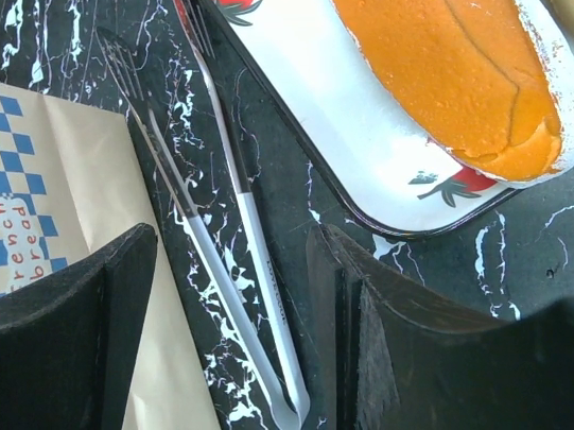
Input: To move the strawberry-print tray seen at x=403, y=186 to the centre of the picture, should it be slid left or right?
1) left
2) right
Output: 1
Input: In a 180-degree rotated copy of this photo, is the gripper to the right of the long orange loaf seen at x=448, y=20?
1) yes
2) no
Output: 1
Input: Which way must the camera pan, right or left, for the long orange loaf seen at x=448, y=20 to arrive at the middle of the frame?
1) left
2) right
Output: 2
